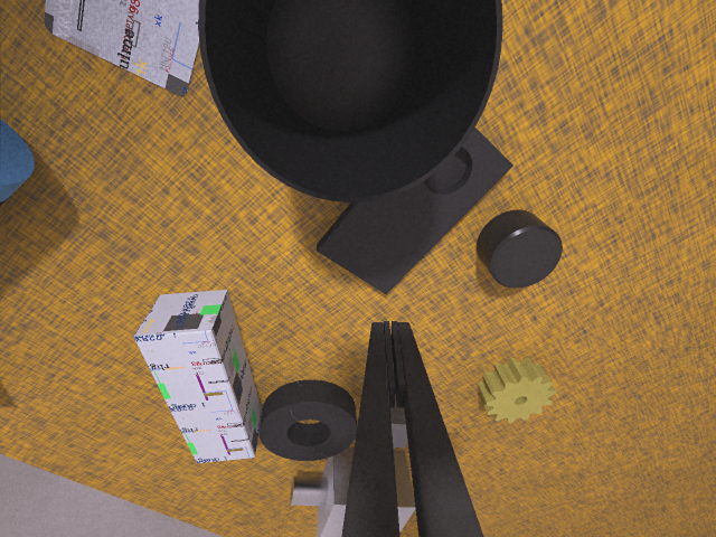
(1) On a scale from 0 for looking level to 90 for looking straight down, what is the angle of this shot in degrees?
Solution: ~58 deg
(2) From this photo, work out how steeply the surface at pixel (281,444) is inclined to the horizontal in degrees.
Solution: ~0 deg
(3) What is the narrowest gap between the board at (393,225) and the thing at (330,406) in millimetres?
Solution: ~91 mm
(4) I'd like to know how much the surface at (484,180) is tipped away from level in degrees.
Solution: ~0 deg
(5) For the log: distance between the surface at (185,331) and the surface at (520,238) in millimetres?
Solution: ~178 mm
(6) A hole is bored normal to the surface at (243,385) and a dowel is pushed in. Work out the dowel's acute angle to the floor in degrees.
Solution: ~0 deg
